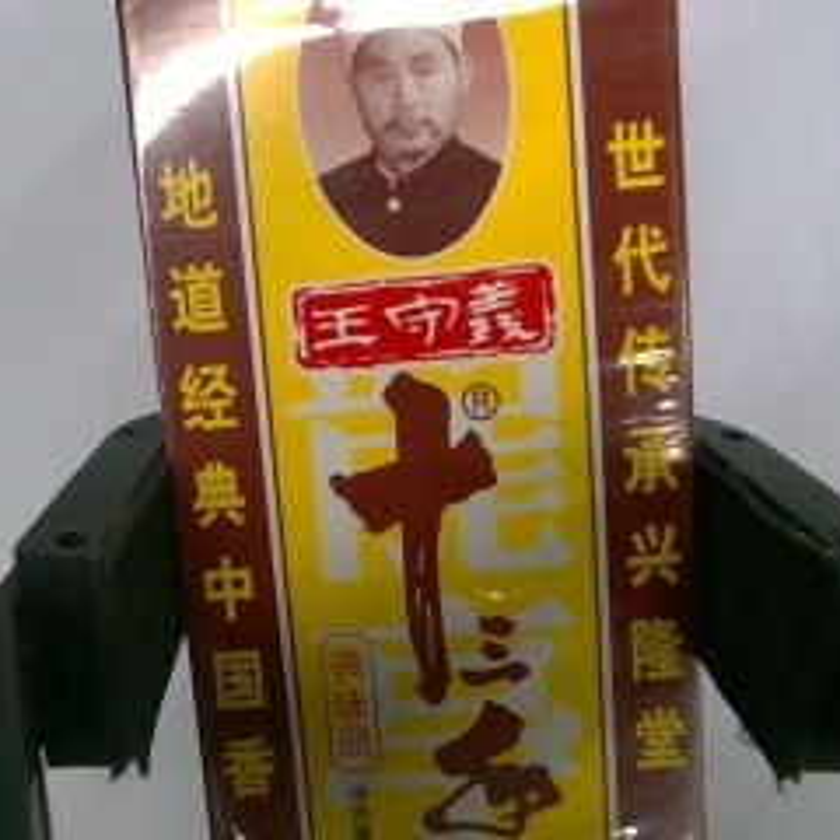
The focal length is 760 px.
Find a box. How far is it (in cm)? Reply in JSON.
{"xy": [411, 155], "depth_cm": 7.4}
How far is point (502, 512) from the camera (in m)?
0.077
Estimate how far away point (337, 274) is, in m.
0.075
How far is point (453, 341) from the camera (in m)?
0.075
